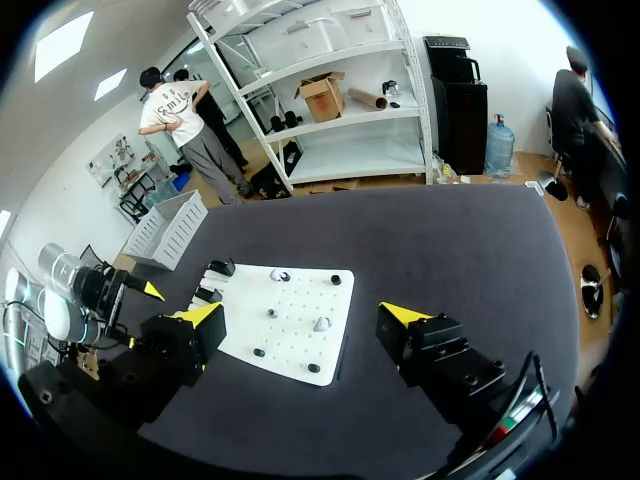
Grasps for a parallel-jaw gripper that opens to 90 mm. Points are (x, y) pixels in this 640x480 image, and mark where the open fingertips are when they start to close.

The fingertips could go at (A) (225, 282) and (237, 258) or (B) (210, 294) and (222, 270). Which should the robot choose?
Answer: A

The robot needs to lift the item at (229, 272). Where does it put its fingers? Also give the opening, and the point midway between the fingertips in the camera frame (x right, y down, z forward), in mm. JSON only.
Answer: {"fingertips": [[224, 286], [234, 256]], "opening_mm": 66, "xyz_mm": [-144, 69, 369]}

